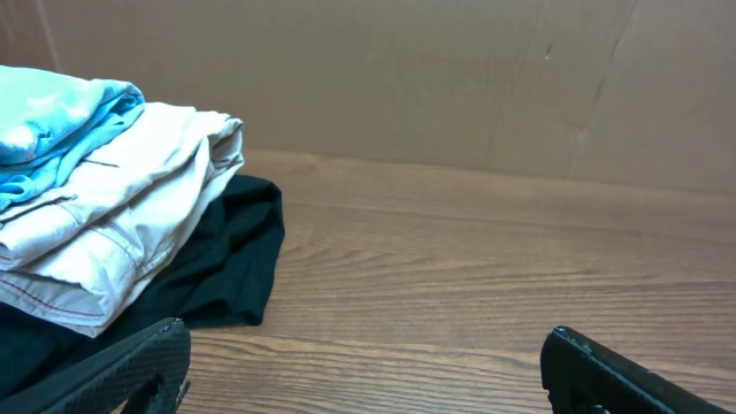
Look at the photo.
Operator: how much left or right till im lined up with the black garment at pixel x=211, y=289
Robot: Left: 5.0in.
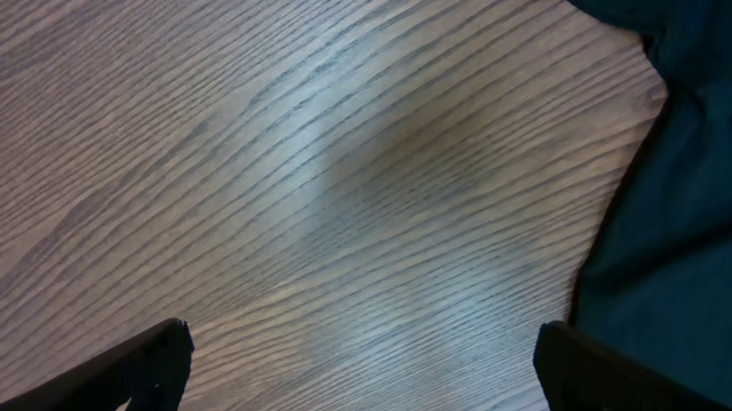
Operator: how much left or right till im lined up with the black garment at pixel x=652, y=308
Robot: Right: 7.9in.
